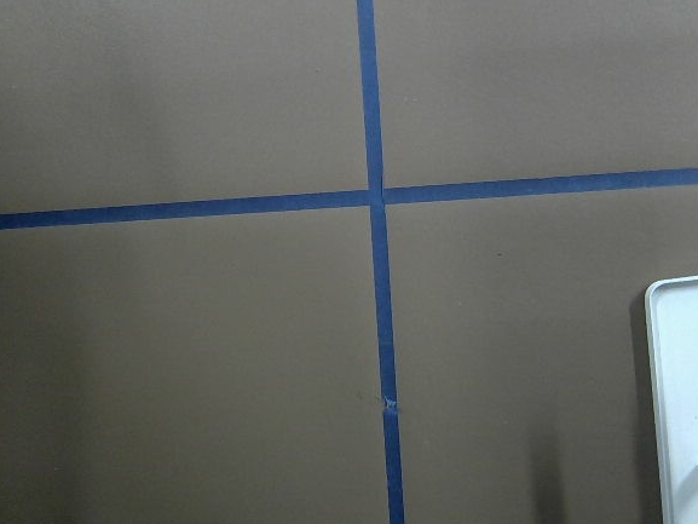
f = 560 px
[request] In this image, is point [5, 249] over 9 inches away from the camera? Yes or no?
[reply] yes
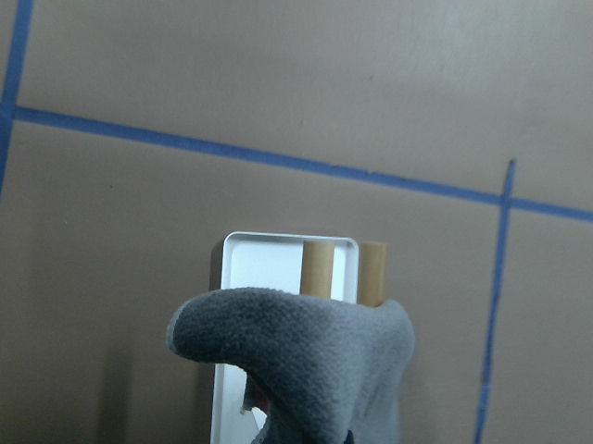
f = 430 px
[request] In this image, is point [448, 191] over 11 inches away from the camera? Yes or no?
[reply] yes
